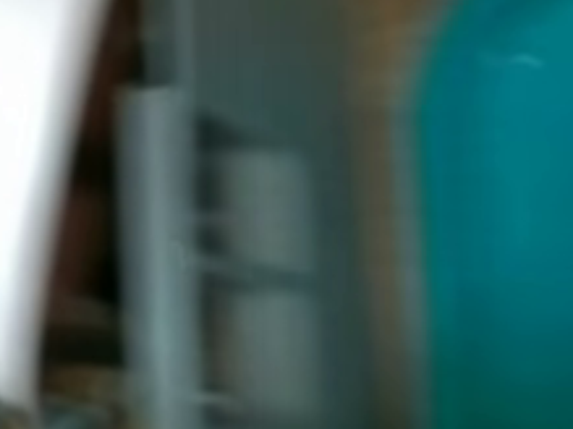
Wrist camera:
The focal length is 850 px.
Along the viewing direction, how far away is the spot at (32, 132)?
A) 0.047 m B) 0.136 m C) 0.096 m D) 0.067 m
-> B
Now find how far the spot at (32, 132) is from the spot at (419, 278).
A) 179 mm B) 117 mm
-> B
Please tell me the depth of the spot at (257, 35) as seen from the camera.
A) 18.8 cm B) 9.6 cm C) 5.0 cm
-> A
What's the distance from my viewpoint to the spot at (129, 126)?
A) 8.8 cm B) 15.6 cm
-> B
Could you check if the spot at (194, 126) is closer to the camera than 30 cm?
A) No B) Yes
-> B
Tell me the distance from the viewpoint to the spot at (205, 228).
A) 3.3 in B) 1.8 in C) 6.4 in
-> C
